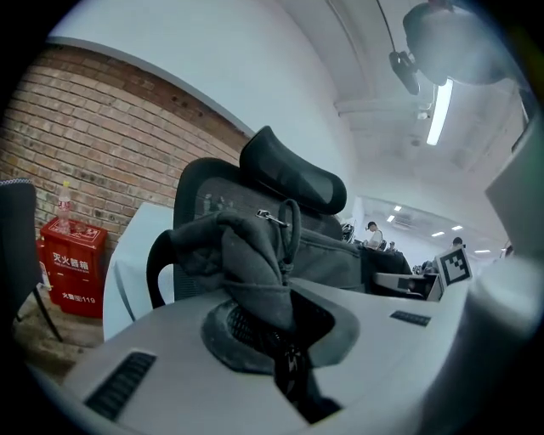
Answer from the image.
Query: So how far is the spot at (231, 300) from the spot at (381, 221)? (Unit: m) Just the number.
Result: 7.265
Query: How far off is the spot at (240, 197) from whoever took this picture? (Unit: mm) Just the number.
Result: 261
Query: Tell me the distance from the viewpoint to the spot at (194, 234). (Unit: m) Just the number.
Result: 0.097
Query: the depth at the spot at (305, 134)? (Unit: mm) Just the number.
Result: 1120
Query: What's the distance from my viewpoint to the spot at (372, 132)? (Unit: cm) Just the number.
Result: 175.4
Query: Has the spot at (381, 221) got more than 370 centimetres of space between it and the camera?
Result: Yep
